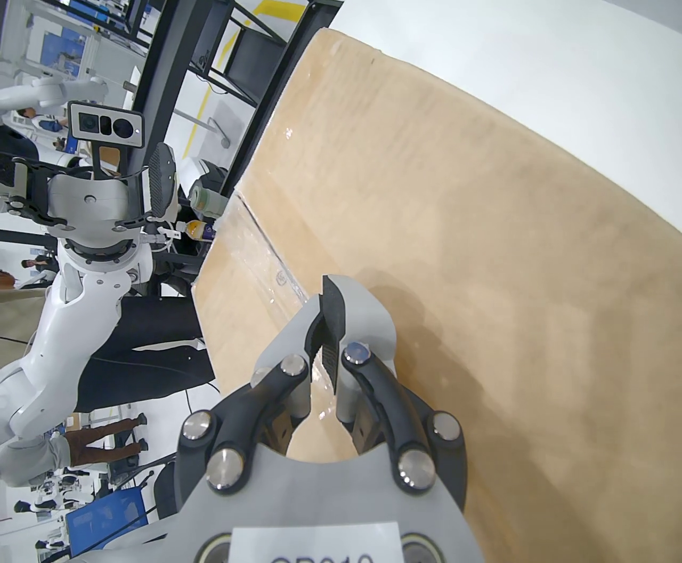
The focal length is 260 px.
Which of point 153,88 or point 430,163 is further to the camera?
point 153,88

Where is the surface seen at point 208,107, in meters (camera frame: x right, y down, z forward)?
(-0.957, -1.313, 1.887)

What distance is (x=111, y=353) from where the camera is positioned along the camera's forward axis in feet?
2.215

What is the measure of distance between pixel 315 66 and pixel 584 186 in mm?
155

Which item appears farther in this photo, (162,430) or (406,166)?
(162,430)

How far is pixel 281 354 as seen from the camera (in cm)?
8.8

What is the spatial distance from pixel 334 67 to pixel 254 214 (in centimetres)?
10.5

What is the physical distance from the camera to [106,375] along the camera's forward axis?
25.95 inches

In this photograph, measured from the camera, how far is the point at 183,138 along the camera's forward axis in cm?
216.4

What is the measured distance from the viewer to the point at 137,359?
2.403ft

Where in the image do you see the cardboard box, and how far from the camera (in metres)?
(452,212), 0.102 metres

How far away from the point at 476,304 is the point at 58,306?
1.513 feet

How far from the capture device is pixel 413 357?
10.5 centimetres

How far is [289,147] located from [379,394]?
0.503 feet

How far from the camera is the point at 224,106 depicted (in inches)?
67.54

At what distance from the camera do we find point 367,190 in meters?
0.127

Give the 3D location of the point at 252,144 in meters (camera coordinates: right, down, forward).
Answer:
(-0.271, -0.446, 0.836)

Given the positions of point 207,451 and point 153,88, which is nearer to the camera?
point 207,451
